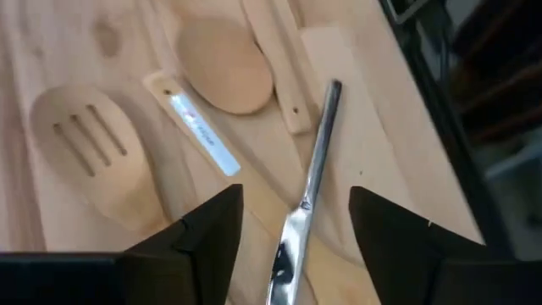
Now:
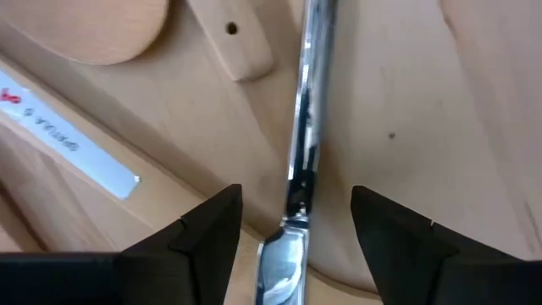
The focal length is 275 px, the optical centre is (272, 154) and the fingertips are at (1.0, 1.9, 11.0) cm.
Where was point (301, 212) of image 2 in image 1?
[308, 201]
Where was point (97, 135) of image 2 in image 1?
[225, 140]
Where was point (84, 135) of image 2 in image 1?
[219, 139]
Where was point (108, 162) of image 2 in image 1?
[227, 155]
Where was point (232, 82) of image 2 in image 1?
[290, 134]
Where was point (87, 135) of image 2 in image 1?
[220, 139]
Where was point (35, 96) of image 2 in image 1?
[202, 116]
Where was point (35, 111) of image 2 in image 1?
[199, 122]
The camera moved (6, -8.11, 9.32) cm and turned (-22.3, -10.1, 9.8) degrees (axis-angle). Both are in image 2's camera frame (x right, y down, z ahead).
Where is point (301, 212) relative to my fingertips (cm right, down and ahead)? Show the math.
In image 1: (308, 201)
Lens distortion: small
With the camera's turn undone = (308, 201) rotated by (22.3, 10.1, -9.8) degrees = (359, 81)
Shift in y = 81 - 212 = -131 px
Pixels from centre = 81 - 154 = -73 px
Depth = (focal length · move down - pixels from centre · move ahead) / shift = (275 · (-8.11) - (-73) · 9.32) / (-131) = (-2230.25 - (-680.36)) / (-131) = -1549.89 / (-131) = 11.8 cm
Right of the camera = (x - centre x) · depth / focal length = (301 - 272) · 11.8 / 275 = 1.2 cm
Down from the camera = (y - centre y) · depth / focal length = (212 - 154) · 11.8 / 275 = 2.5 cm
From the fingertips = (right, down, depth) - fingertips = (1.2, 2.5, 11.8) - (1.0, 1.9, 11.0) = (0.2, 0.6, 0.8) cm
Is that point where the fingertips would close? maybe
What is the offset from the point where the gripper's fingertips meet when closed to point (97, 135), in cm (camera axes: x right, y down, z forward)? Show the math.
In image 1: (225, 140)
Lens distortion: small
With the camera's turn undone = (225, 140) rotated by (22.3, 10.1, -9.8) degrees = (261, 31)
Shift in x = 261 - 97 = 164 px
Pixels from centre = 261 - 272 = -11 px
Depth = (focal length · move right - pixels from centre · move ahead) / shift = (275 · 6 - (-11) · 9.32) / 164 = (1650 - (-102.52)) / 164 = 1752.52 / 164 = 10.7 cm
Right of the camera = (x - centre x) · depth / focal length = (97 - 272) · 10.7 / 275 = -6.8 cm
Down from the camera = (y - centre y) · depth / focal length = (135 - 154) · 10.7 / 275 = -0.7 cm
From the fingertips = (right, down, depth) - fingertips = (-6.8, -0.7, 10.7) - (1.0, 1.9, 11.0) = (-7.8, -2.6, -0.3) cm
Is that point where the fingertips would close? no
